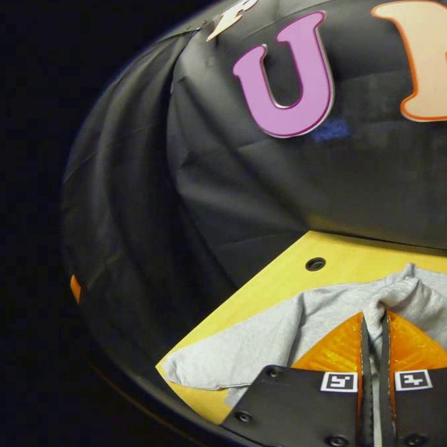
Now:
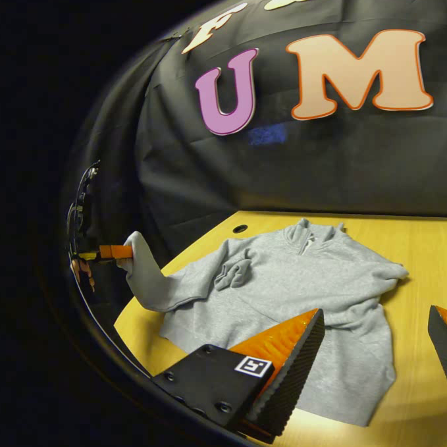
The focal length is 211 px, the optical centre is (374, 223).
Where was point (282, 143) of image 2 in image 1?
[379, 152]
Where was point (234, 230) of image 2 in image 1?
[307, 265]
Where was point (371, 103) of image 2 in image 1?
out of view
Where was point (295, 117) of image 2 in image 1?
[406, 115]
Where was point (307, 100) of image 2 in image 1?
[426, 90]
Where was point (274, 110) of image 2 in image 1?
[367, 101]
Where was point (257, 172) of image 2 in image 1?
[340, 190]
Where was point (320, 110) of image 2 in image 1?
out of view
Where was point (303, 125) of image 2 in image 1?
[414, 130]
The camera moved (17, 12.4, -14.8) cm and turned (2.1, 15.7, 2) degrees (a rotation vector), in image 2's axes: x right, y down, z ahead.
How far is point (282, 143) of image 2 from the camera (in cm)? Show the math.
Match in image 1: (379, 152)
Lens distortion: too large to triangulate
Depth ≈ 51.8 cm
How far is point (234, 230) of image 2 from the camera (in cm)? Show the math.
Match in image 1: (307, 265)
Lens distortion: too large to triangulate
Depth ≈ 59.4 cm
